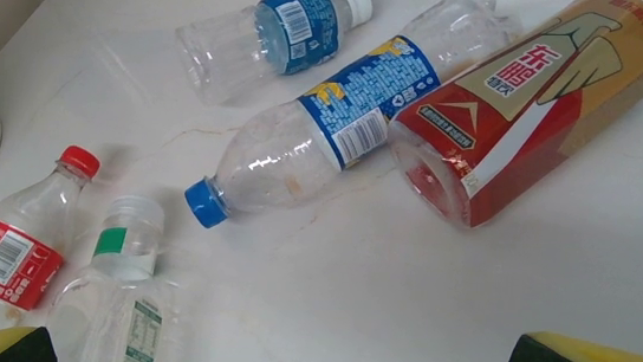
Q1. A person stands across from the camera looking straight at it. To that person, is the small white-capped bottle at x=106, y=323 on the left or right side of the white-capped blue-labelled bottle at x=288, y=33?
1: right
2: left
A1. 1

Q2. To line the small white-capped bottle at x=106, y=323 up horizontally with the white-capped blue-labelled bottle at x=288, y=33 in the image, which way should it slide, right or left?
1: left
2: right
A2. 2

